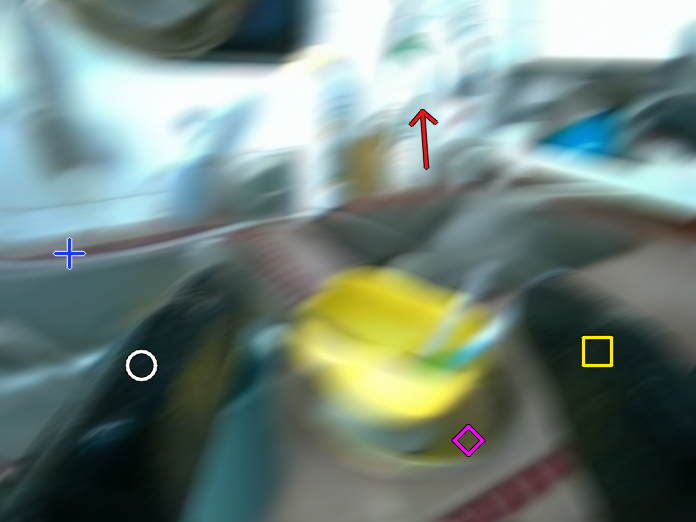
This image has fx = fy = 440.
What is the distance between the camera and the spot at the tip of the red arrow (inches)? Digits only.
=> 28.8
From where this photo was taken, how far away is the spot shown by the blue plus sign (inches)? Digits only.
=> 21.3
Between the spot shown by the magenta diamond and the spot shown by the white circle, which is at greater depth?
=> spot shown by the magenta diamond
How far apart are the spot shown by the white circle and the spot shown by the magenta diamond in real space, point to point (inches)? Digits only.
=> 9.9
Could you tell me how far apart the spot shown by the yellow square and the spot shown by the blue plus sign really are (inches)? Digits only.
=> 24.2
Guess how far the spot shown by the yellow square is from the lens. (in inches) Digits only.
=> 2.8
